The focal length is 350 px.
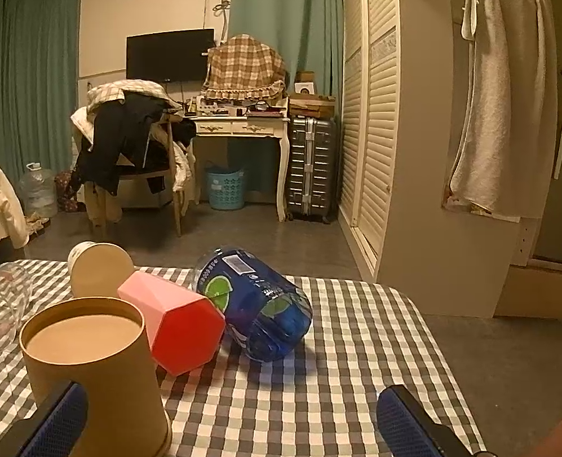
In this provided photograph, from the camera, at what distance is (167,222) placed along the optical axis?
218.4 cm

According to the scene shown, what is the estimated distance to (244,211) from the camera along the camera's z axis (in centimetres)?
249.4

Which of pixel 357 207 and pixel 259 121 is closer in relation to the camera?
pixel 357 207

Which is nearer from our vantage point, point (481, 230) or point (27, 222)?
point (481, 230)

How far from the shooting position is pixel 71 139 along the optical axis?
2.701 meters

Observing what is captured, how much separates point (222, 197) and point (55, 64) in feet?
6.933

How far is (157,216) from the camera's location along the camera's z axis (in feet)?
7.485

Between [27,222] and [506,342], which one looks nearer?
[506,342]

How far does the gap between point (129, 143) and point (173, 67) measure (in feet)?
4.219

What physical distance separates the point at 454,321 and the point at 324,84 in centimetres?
189.0

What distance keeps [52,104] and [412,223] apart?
3.146 metres

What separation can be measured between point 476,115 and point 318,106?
1.252 metres

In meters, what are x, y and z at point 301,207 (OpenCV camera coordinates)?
(0.137, -0.143, 2.334)

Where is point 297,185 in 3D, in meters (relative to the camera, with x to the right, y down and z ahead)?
(0.114, -0.285, 2.288)

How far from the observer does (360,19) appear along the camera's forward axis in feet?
5.838

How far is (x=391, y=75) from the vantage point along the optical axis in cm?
132.6

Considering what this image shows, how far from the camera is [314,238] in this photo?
2066mm

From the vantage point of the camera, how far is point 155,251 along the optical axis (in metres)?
1.738

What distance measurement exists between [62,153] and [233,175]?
172.6 cm

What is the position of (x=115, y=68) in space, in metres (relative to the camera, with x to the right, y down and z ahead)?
(-1.308, -1.401, 2.465)

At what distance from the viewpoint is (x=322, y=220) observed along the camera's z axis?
2410 millimetres

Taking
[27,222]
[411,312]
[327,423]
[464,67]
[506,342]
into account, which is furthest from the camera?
[27,222]

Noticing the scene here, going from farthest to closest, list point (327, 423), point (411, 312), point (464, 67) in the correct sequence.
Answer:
point (464, 67), point (411, 312), point (327, 423)
